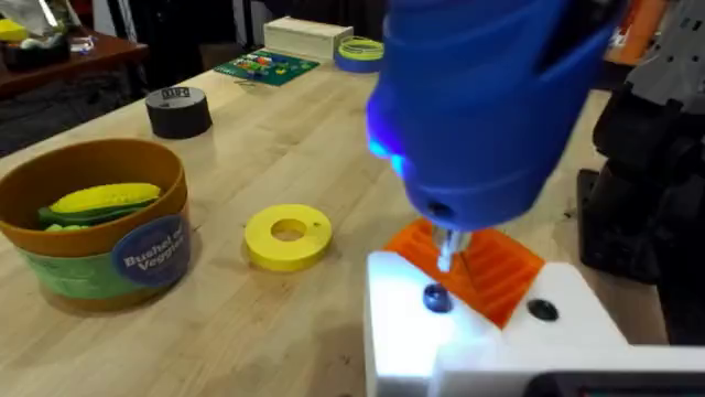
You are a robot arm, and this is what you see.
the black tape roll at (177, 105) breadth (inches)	3.3
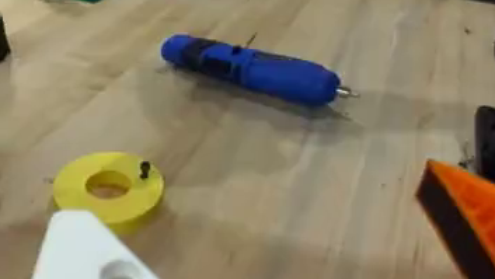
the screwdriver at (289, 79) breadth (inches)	1.7
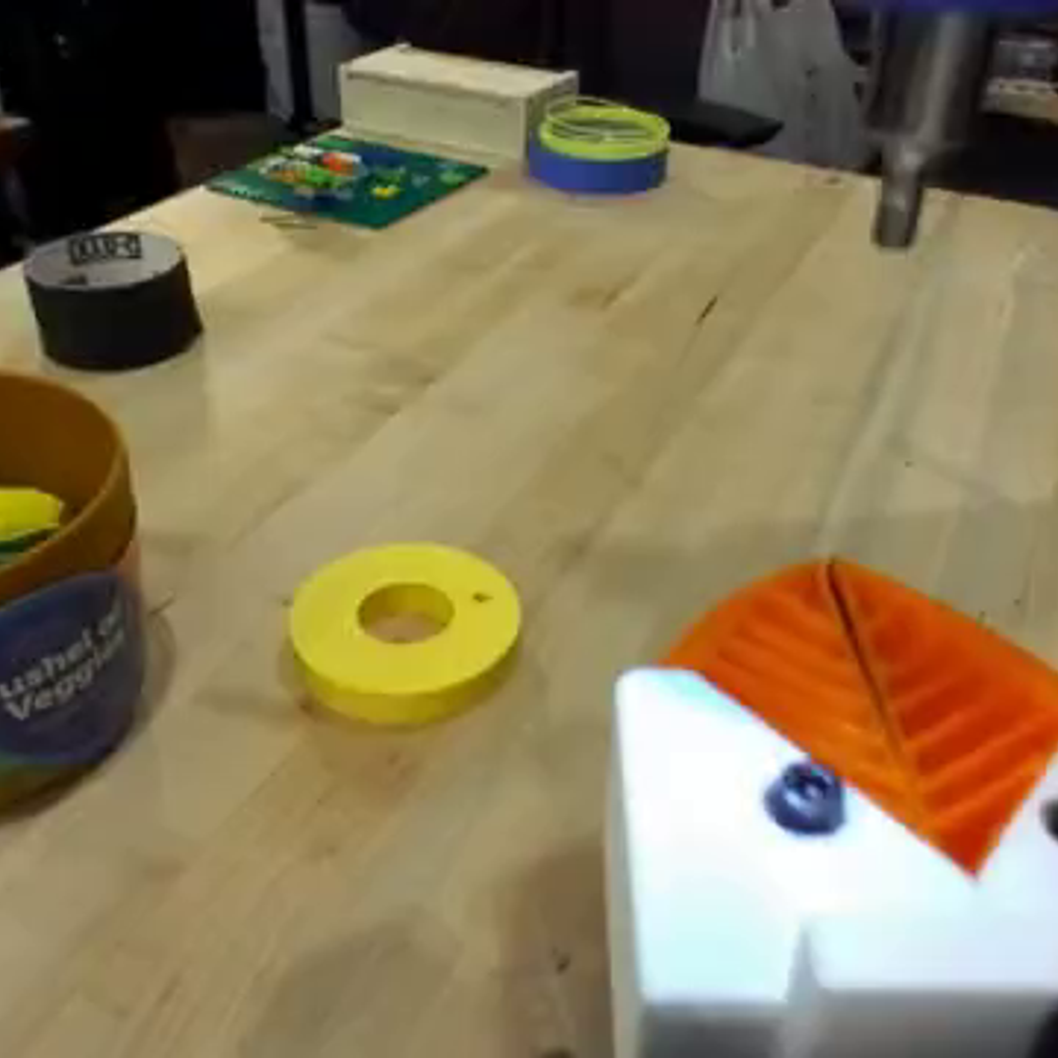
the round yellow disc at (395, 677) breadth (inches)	3.3
